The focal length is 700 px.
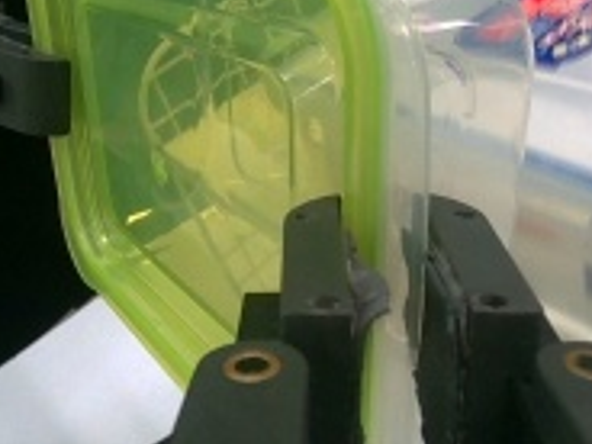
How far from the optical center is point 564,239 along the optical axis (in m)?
0.182

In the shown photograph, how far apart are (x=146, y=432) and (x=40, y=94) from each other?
35.9cm

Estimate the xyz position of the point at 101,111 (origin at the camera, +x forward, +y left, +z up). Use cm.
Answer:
(20.7, 5.7, 3.3)

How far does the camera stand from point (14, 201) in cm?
116.0

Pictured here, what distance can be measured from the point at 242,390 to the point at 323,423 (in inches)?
0.62

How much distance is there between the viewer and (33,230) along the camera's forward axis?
1200 mm

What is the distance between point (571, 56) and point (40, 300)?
1200mm

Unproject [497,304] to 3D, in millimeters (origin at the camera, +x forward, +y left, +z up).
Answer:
(77, -22, -9)

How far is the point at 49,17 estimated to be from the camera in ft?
0.660

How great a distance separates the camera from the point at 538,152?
17.8 centimetres

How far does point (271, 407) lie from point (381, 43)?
4.5 centimetres

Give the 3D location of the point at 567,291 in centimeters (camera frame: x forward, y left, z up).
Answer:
(20.0, -7.9, -2.0)

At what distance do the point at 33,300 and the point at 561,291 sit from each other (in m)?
1.186

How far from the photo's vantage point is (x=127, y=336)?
0.595 metres

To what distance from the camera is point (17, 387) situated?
1.942 feet

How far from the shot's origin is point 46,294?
1.262 meters

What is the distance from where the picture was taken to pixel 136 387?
1.797 ft
